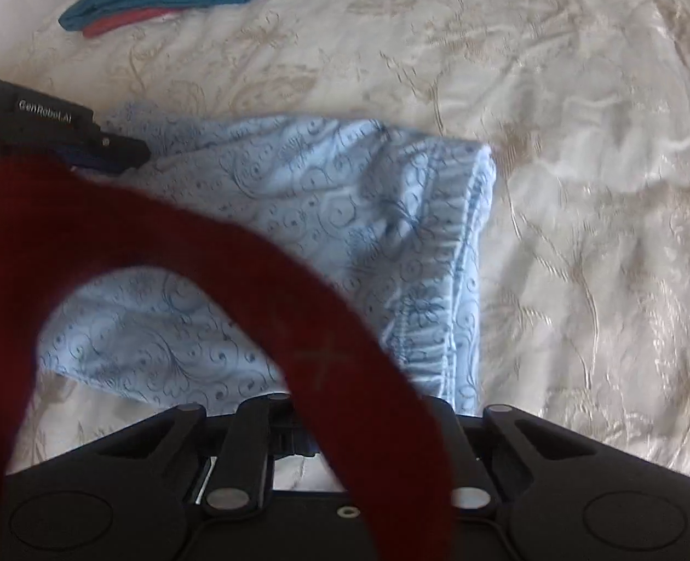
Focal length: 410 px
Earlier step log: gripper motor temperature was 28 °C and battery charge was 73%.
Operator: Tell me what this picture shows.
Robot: It shows a black gripper over a swirl-patterned blue cloth item on a cream bedspread, with a blurry dark red band across part of the view.
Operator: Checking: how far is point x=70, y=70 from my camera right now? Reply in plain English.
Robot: Its depth is about 13.1 inches.
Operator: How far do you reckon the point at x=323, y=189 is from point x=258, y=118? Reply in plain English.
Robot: 2.4 inches
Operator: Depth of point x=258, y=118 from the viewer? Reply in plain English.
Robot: The camera is 8.0 inches from point x=258, y=118.
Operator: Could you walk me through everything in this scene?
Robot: A light blue piece of fabric with a dark swirl pattern lies on a cream, patterned bedspread. A blurry dark red strap-like shape curves across the left and middle, with black gripper parts along the bottom and a dark device at the left edge. At the top left, some teal and reddish cloth is partly in view.
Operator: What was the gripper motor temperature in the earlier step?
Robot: The gripper motor temperature was 28 °C.
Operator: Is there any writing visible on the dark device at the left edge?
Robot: Yes, it has small white lettering that reads GenRobot.AI.
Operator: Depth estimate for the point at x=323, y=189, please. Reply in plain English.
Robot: Roughly 7.3 inches.
